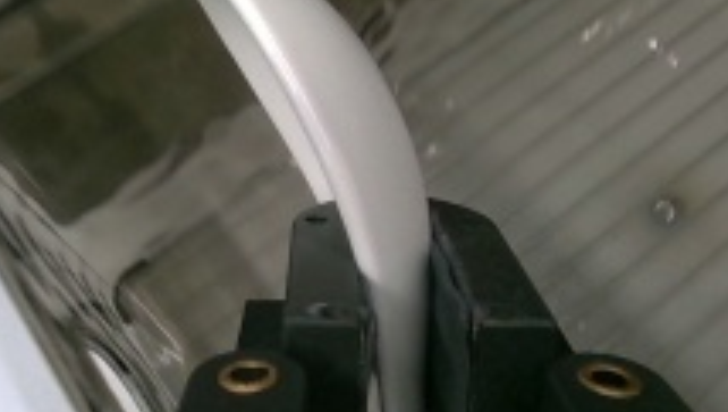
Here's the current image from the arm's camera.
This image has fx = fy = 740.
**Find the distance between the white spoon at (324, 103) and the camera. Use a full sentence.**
Seen from the camera, the white spoon at (324, 103) lies at a depth of 9.2 centimetres.

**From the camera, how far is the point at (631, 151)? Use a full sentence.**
In camera coordinates, the point at (631, 151) has a depth of 20.1 centimetres.

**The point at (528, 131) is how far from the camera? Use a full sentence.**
The camera is separated from the point at (528, 131) by 20.5 centimetres.

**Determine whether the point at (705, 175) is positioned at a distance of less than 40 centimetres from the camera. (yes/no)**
Yes.

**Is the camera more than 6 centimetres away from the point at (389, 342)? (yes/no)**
Yes.

